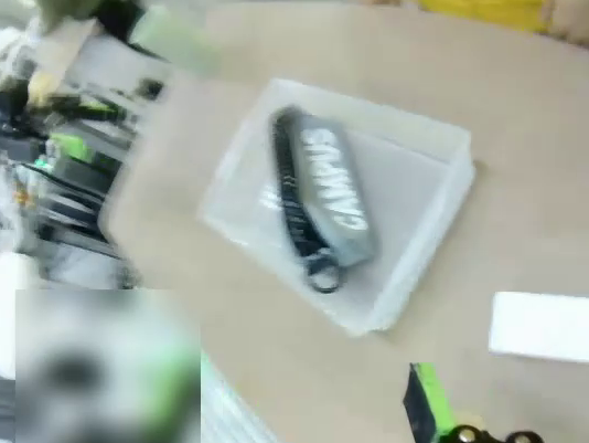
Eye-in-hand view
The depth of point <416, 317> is forty centimetres.
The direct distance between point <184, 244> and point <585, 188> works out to sixty-two centimetres.
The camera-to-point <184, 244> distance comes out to seventy-one centimetres.
